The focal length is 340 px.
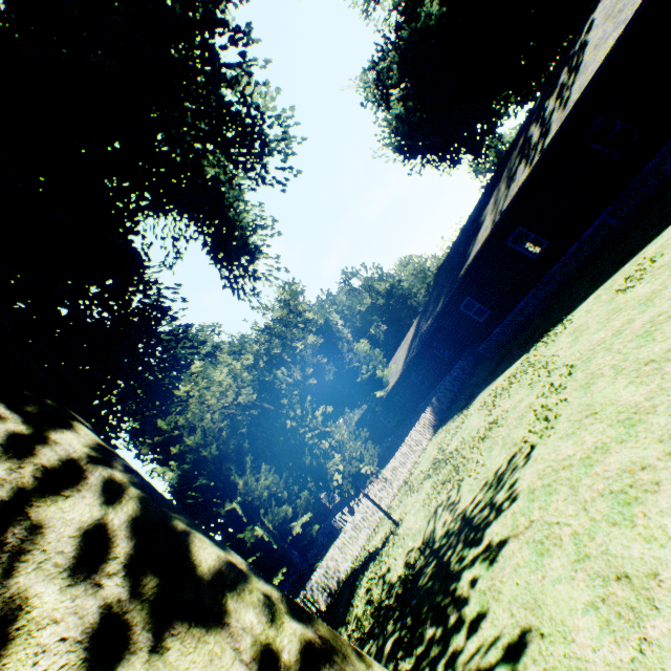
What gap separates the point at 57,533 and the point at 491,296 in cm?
2052

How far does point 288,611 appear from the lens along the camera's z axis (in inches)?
112

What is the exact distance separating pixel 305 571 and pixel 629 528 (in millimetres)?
30432

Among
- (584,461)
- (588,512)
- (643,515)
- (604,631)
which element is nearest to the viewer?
(604,631)

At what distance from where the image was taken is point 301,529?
2652 centimetres

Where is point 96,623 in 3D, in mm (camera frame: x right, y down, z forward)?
(-1577, 1903, 2219)

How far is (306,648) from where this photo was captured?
101 inches

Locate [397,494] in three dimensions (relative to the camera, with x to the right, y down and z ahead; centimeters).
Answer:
(345, 878, 1855)

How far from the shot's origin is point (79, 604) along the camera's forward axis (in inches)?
89.4

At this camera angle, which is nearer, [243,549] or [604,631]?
[604,631]

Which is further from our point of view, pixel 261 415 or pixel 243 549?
pixel 261 415

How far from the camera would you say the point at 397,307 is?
48.3 metres

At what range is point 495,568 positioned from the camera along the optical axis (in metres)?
5.88

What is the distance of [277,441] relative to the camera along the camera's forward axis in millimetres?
15133

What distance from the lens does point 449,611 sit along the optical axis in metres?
6.29

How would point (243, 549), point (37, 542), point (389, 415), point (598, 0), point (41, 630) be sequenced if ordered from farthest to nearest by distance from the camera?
point (389, 415), point (243, 549), point (598, 0), point (37, 542), point (41, 630)

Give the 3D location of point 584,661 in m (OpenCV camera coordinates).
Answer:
(2.53, 3.31, 3.41)

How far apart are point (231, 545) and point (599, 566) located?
94.7 feet

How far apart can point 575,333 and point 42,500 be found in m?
12.7

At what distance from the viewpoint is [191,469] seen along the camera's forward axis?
95.3ft

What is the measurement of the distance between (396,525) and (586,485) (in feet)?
33.3

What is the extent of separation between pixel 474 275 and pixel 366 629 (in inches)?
667

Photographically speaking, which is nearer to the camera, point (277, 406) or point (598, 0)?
point (598, 0)
